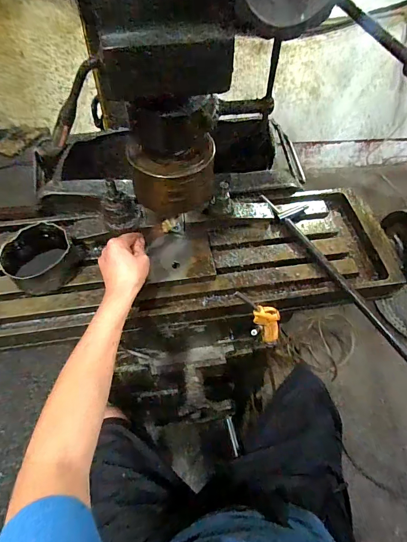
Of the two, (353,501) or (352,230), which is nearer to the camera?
(352,230)

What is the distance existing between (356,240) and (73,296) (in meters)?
0.541

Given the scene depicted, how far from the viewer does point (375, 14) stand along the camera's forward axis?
1.360 metres

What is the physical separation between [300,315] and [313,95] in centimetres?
110.3

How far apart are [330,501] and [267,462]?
4.30 inches

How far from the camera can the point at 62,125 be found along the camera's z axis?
1.225 ft

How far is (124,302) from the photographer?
17.21 inches

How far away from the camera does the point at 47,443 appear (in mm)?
324

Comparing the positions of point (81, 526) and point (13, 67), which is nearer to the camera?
point (81, 526)

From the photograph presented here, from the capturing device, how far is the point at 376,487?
116.6 cm

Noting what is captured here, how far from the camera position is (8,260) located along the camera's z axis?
562 mm

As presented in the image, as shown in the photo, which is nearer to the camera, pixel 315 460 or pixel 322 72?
pixel 315 460

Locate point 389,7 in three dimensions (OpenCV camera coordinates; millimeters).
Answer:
(731, -1039, 1331)

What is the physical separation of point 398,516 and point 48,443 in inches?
51.77

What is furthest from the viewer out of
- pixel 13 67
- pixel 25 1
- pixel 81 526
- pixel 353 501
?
pixel 13 67

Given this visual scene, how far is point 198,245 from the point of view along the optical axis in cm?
59.6

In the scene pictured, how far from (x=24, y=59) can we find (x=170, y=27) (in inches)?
60.69

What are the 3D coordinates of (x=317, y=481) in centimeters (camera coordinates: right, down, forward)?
(18.5, 34.2, 54.8)

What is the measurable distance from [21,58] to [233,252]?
58.19 inches

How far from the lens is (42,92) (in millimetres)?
1512

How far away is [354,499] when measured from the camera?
1.129 metres

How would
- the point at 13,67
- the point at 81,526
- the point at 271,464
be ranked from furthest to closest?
the point at 13,67 → the point at 271,464 → the point at 81,526

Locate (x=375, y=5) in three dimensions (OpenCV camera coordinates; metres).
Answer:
(0.715, -1.108, 1.407)
